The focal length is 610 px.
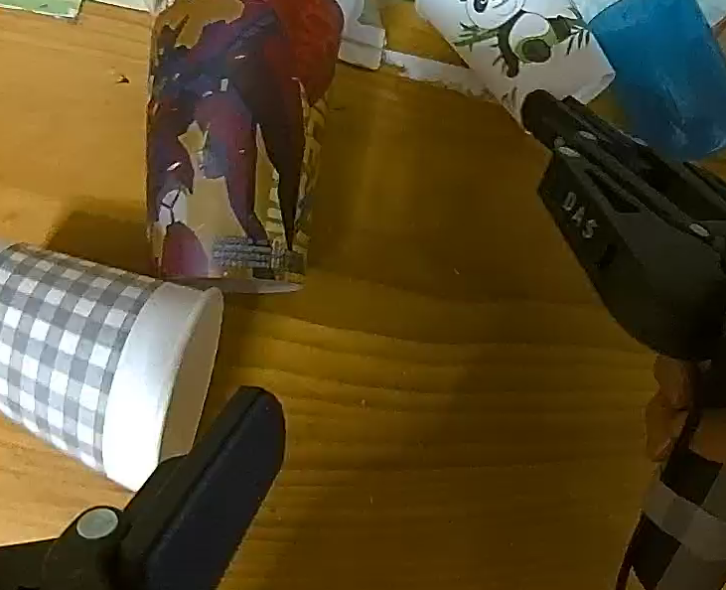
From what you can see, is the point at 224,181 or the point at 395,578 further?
the point at 395,578

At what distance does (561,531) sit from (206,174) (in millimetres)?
209

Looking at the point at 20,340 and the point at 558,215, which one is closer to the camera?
the point at 20,340

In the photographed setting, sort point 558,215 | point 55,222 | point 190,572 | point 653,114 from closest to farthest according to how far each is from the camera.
point 190,572 → point 558,215 → point 55,222 → point 653,114

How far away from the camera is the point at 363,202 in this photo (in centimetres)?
26.6

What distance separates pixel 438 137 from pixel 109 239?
15.9 cm

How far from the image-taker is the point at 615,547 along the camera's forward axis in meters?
0.257

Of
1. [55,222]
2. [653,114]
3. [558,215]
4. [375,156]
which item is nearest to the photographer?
[558,215]

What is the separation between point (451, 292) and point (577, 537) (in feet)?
0.420

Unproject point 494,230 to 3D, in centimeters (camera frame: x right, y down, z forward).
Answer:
(6.2, -3.0, 28.2)

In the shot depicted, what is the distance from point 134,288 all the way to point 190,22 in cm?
8.8

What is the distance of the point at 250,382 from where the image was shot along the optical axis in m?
0.233

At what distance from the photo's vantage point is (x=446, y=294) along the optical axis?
26.6 centimetres

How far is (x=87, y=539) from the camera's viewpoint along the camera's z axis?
0.078 m

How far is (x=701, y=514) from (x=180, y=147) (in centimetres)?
21.0

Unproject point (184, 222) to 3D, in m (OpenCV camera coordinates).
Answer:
(-0.057, -0.021, 0.186)

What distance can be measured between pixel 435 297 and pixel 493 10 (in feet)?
0.444

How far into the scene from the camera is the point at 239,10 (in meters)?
0.183

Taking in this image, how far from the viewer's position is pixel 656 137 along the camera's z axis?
30.5 centimetres

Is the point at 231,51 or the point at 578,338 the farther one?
the point at 578,338

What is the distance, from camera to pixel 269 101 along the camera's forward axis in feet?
0.617

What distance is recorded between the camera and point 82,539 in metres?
0.078

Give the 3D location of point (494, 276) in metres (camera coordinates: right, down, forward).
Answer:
(0.060, -0.008, 0.276)
